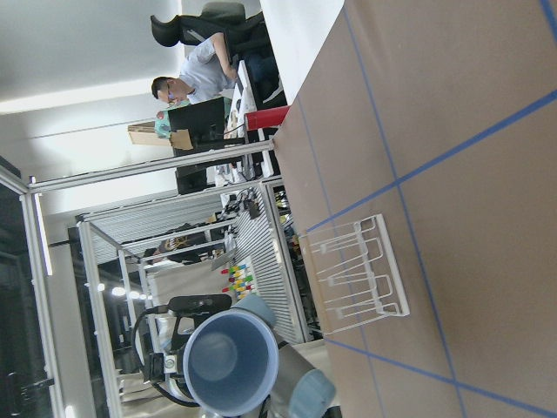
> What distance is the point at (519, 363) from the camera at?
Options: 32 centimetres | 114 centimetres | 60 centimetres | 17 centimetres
60 centimetres
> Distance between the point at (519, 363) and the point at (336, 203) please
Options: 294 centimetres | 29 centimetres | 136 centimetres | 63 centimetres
63 centimetres
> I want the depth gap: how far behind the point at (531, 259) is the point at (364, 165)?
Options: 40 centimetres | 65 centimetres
40 centimetres
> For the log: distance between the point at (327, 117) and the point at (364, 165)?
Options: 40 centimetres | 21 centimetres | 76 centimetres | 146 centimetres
21 centimetres
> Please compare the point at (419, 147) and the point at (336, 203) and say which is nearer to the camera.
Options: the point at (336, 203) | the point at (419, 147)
the point at (419, 147)
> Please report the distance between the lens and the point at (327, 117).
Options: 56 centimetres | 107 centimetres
107 centimetres
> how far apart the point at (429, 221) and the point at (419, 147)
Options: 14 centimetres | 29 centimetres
14 centimetres
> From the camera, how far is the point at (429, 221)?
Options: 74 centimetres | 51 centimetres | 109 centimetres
74 centimetres
